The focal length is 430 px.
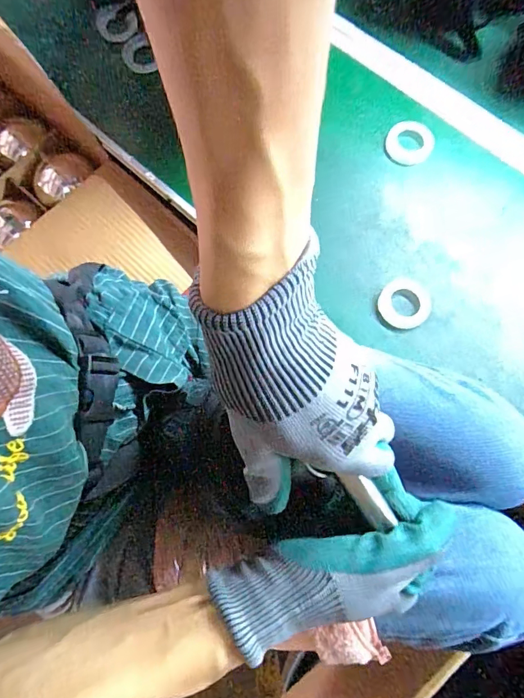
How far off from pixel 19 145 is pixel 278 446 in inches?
27.55

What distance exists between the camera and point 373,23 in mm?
692

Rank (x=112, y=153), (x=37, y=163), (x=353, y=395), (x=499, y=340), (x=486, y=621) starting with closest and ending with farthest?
(x=353, y=395) < (x=486, y=621) < (x=499, y=340) < (x=112, y=153) < (x=37, y=163)

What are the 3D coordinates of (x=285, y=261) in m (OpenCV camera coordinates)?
(0.010, -0.036, 0.175)

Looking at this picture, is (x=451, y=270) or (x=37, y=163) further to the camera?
(x=37, y=163)

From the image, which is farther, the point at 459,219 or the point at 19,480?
the point at 459,219

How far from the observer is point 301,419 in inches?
8.30

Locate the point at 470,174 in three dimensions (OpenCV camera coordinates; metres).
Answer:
(0.278, -0.233, 0.568)

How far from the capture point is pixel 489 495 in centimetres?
35.5

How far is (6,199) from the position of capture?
0.659 m

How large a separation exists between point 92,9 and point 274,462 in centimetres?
75.6

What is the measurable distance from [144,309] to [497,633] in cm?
38.5

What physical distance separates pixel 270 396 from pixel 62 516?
0.595ft

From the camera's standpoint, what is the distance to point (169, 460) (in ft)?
1.226

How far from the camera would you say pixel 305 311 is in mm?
202

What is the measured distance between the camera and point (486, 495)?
0.355 m

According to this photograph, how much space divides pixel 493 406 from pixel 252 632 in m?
0.264

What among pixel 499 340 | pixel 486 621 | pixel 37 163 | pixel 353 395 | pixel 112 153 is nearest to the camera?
pixel 353 395

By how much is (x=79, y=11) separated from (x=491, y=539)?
87.0 centimetres

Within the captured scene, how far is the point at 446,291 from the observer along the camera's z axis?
1.709 feet

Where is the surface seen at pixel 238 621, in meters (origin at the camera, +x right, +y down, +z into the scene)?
(-0.014, 0.164, 0.256)

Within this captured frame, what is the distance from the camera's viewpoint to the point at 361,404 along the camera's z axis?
0.733 ft
